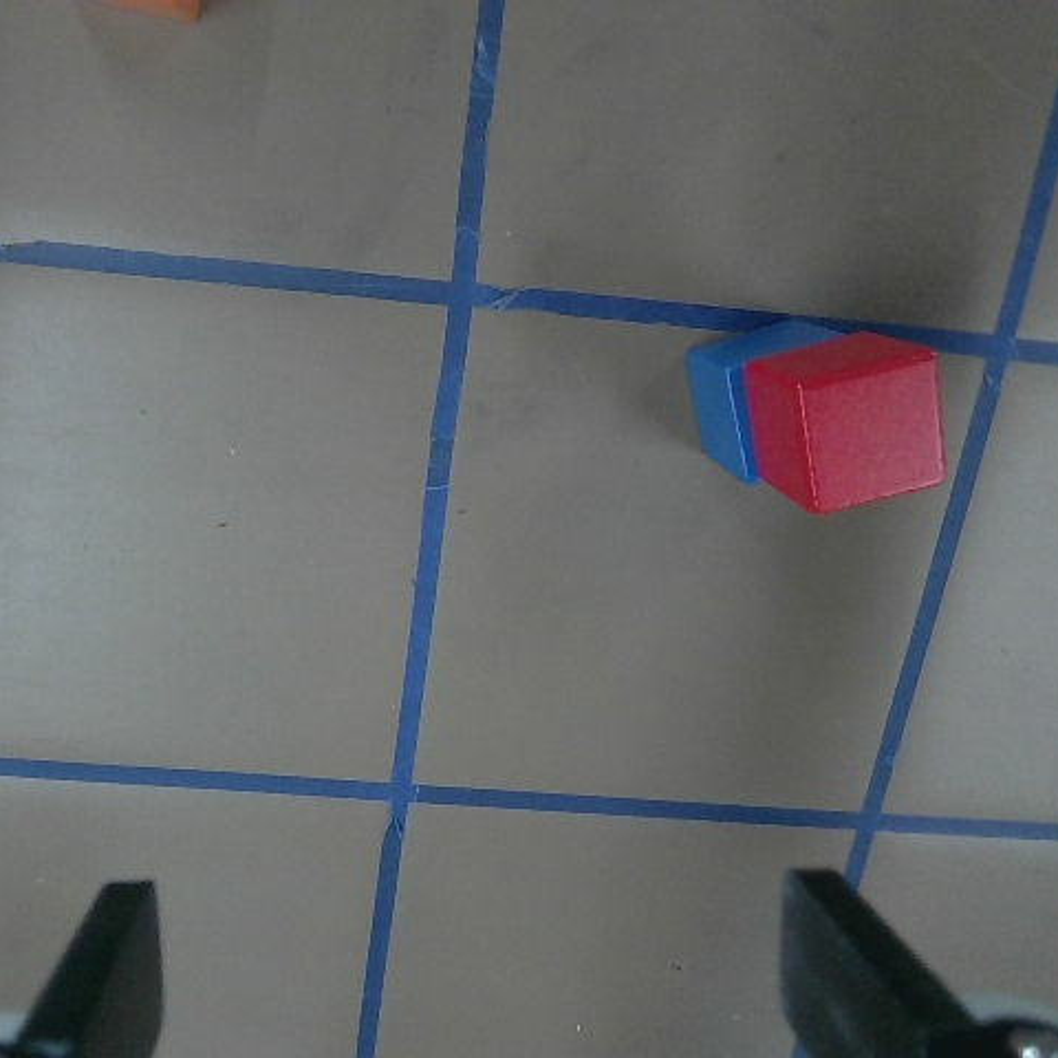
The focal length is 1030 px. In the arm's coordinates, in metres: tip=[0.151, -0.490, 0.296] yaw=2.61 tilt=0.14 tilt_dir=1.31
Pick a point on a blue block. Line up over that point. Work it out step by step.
Blue block: pixel (719, 362)
Spot straight below the gripper: (388, 494)
Offset right in the image ≈ 0.131 m
Offset up in the image ≈ 0.057 m
Image right, in the arm's axes = (cos(yaw), sin(yaw)) = (cos(2.61), sin(2.61)) = (-0.862, 0.507)
Image up, in the arm's axes = (-sin(yaw), cos(yaw)) = (-0.507, -0.862)
Move = offset right · image right + offset up · image up = 0.131 · (-0.862, 0.507) + 0.057 · (-0.507, -0.862) = (-0.142, 0.017) m
Target = tip + move = (0.151, -0.490) + (-0.142, 0.017) = (0.009, -0.473) m
Length of the move = √((-0.142)² + 0.017²) = 0.143 m
Lined up to begin with (within 0.02 m)? 0.143 ≥ 0.02, so no
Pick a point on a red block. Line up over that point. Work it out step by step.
Red block: pixel (847, 408)
Spot straight below the gripper: (388, 494)
Offset right in the image ≈ 0.154 m
Offset up in the image ≈ 0.046 m
Image right, in the arm's axes = (cos(yaw), sin(yaw)) = (cos(2.61), sin(2.61)) = (-0.862, 0.507)
Image up, in the arm's axes = (-sin(yaw), cos(yaw)) = (-0.507, -0.862)
Move = offset right · image right + offset up · image up = 0.154 · (-0.862, 0.507) + 0.046 · (-0.507, -0.862) = (-0.156, 0.038) m
Target = tip + move = (0.151, -0.490) + (-0.156, 0.038) = (-0.005, -0.452) m
Length of the move = √((-0.156)² + 0.038²) = 0.161 m
Lined up to begin with (within 0.02 m)? 0.161 ≥ 0.02, so no
